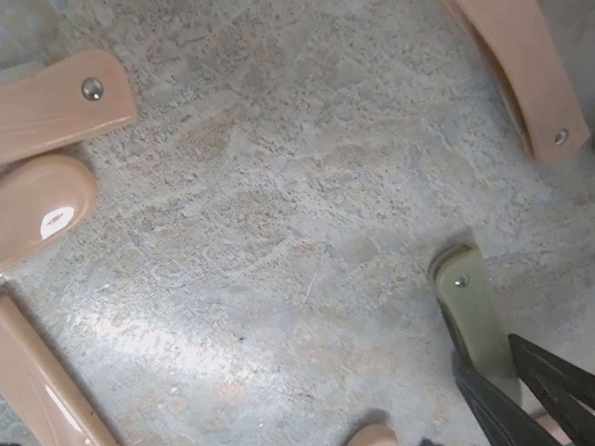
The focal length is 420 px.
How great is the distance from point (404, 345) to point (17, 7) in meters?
0.191

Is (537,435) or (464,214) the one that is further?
(464,214)

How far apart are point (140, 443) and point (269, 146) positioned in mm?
124

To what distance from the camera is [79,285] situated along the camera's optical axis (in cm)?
13.2

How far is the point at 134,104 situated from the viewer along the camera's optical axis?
114mm

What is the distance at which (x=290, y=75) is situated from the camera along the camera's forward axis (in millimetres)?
139

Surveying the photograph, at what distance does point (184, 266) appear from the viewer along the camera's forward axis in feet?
0.479

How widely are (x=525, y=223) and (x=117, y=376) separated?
18.3cm

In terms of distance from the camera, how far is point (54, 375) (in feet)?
0.432

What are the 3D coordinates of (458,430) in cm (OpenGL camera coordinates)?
(8.1, -10.1, -23.6)

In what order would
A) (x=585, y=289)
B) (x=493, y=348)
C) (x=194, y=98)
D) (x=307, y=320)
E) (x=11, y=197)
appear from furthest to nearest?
(x=585, y=289)
(x=493, y=348)
(x=307, y=320)
(x=194, y=98)
(x=11, y=197)

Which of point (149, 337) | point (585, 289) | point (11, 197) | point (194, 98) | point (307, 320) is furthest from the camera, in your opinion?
point (585, 289)

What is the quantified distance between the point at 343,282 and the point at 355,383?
50 millimetres

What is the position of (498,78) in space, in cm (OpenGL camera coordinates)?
(7.0, 4.9, -16.5)

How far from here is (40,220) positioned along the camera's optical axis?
112 mm

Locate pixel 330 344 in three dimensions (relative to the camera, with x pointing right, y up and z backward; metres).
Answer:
(0.012, -0.049, -0.184)

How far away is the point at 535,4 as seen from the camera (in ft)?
0.518

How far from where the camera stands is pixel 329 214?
0.163m

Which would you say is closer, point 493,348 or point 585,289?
point 493,348

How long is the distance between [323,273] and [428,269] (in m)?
0.049

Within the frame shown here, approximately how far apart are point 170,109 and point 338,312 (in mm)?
103

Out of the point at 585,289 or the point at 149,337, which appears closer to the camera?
the point at 149,337

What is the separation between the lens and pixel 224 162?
13.9 centimetres
